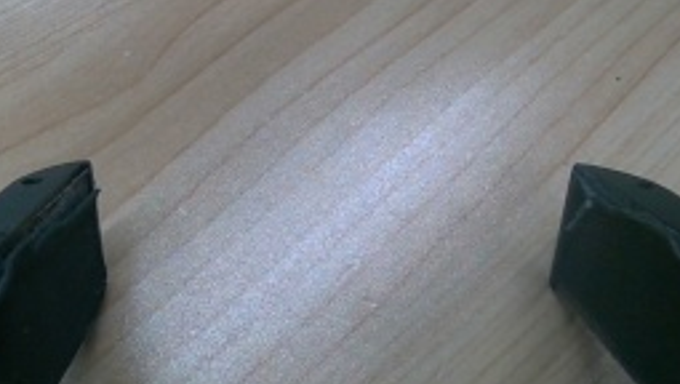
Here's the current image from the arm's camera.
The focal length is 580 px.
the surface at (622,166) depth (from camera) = 0.122 m
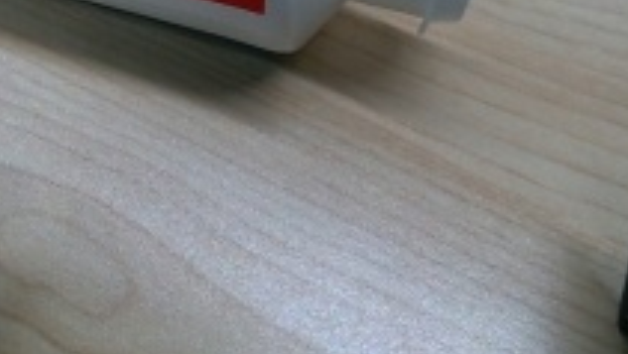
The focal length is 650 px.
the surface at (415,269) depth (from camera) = 0.103 m
